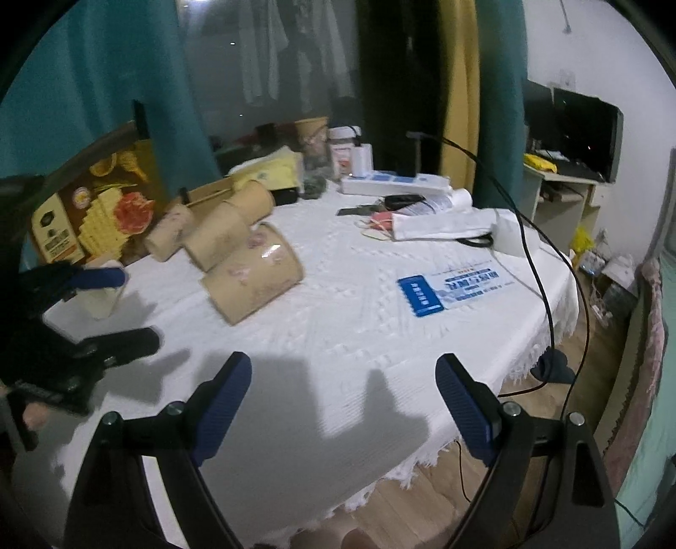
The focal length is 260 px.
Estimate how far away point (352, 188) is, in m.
0.449
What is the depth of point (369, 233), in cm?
33.6
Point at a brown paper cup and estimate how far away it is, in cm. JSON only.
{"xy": [264, 267], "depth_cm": 21.9}
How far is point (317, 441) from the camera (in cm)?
14.6
